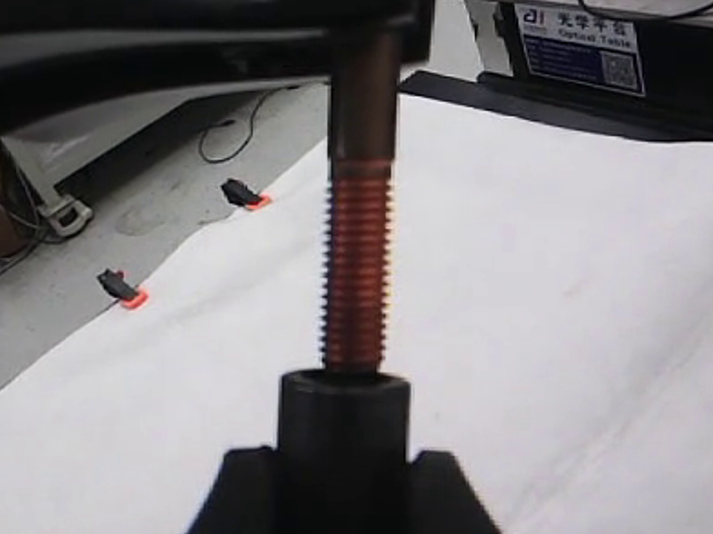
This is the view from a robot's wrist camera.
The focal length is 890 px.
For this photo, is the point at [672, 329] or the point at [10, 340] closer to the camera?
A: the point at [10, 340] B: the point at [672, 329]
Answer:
B
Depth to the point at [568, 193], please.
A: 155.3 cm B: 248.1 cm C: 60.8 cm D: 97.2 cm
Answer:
C
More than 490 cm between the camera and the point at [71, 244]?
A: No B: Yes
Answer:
A
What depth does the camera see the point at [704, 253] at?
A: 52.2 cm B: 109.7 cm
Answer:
A
